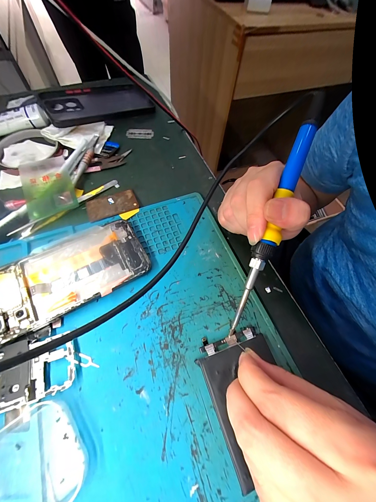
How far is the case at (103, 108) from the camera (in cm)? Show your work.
Edges: (44, 111), (150, 98)
Actual size ≈ 17.3 cm
Apparent size = √((150 - 44)² + (111 - 98)²) = 107 px
Focal length ≈ 200 px
Depth = focal length · actual size / apparent size = 200 · 17.3 / 107 = 32.3 cm
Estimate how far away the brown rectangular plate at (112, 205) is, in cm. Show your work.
Edges: (86, 212), (136, 197)
Actual size ≈ 6.5 cm
Apparent size = √((136 - 86)² + (212 - 197)²) = 52 px
Depth = focal length · actual size / apparent size = 200 · 6.5 / 52 = 25.0 cm
